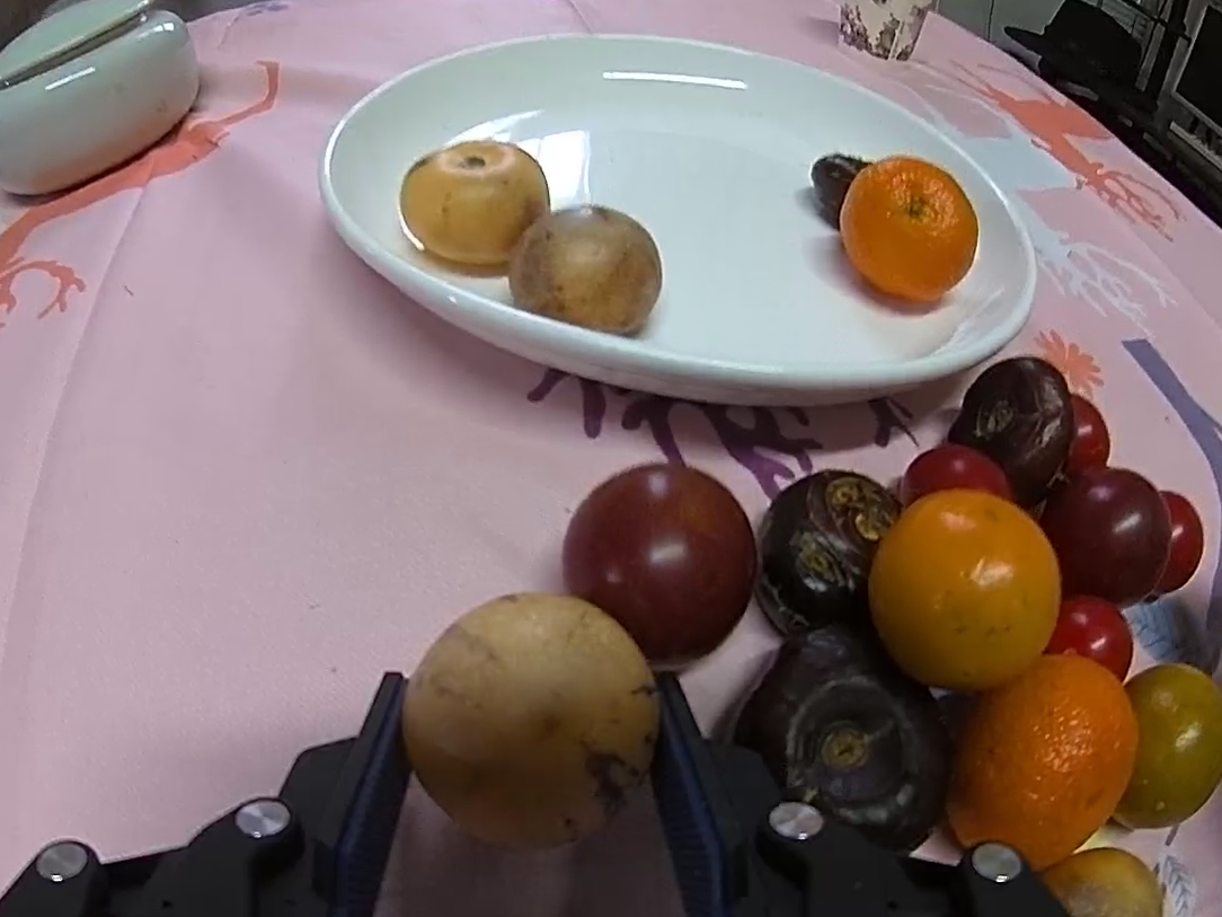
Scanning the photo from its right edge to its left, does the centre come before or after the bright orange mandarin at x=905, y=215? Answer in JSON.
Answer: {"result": "after"}
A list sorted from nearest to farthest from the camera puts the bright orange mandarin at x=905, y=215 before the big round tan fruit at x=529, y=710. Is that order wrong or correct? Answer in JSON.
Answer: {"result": "wrong"}
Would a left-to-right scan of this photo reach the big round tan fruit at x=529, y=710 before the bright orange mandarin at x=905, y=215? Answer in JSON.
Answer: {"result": "yes"}
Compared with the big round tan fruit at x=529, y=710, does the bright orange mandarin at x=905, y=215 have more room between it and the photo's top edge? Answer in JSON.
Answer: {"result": "no"}
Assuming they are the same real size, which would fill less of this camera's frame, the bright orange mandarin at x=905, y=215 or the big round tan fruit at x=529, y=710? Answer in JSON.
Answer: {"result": "the bright orange mandarin"}
